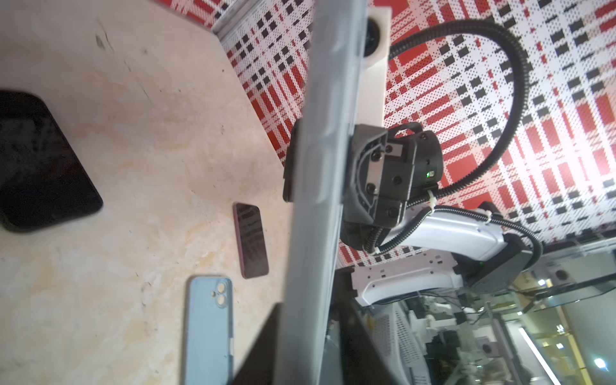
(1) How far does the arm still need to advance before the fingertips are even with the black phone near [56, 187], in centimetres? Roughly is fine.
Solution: Approx. 15 cm.
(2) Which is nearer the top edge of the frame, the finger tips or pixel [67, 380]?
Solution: The finger tips.
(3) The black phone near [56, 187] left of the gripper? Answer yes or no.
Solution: Yes.
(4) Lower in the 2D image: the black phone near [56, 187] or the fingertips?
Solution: The fingertips.
